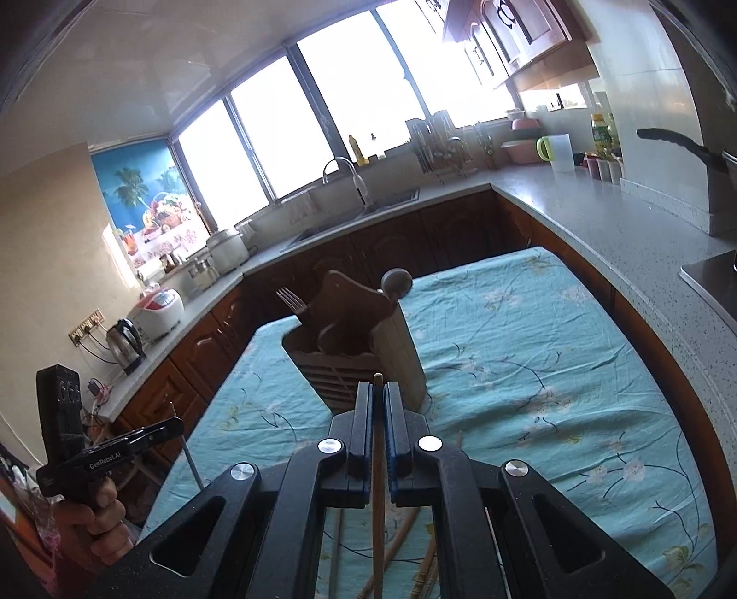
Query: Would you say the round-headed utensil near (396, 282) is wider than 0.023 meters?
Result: yes
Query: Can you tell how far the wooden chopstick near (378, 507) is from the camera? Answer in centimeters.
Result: approx. 9.7 centimeters
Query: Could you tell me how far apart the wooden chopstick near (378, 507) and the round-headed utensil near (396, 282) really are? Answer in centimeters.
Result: approx. 23.7 centimeters
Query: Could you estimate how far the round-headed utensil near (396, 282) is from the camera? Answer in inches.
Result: approx. 12.0 inches
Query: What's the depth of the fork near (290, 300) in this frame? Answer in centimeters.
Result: approx. 37.3 centimeters
